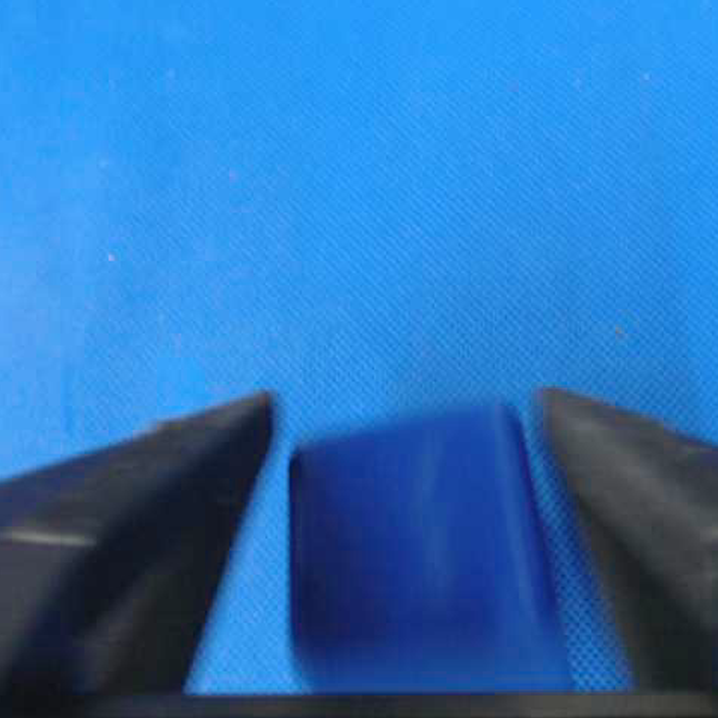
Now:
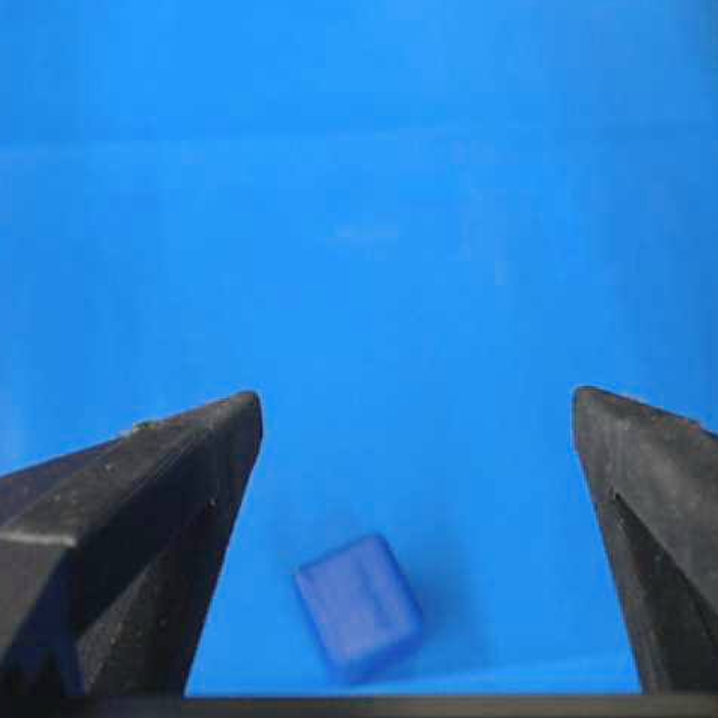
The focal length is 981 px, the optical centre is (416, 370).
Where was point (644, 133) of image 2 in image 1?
out of view
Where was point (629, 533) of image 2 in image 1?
on the gripper
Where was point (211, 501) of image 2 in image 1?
on the gripper
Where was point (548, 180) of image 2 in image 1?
out of view
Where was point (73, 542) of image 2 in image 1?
on the gripper
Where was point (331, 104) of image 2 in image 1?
out of view
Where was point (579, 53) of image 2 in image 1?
out of view
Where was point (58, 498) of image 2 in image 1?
on the gripper
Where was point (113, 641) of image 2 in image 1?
on the gripper
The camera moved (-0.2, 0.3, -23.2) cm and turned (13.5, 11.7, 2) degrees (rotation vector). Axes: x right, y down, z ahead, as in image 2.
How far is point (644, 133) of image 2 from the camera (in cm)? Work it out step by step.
Same point in image 1: out of view, so can't triangulate
Depth by eye ≈ 53.2 cm
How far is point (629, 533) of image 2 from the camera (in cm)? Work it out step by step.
Same point in image 1: it moves with the camera, so can't triangulate
Depth by eye ≈ 13.1 cm
